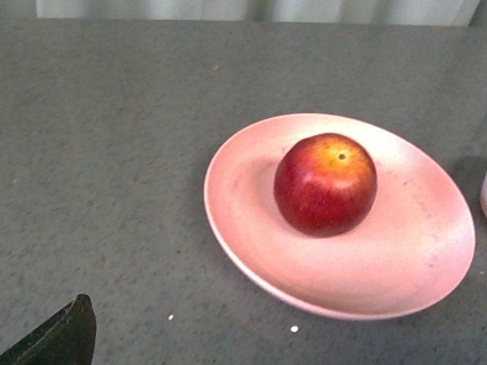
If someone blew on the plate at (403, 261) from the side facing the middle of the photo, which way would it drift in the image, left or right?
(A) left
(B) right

B

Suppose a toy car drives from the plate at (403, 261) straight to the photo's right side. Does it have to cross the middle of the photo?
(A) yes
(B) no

B

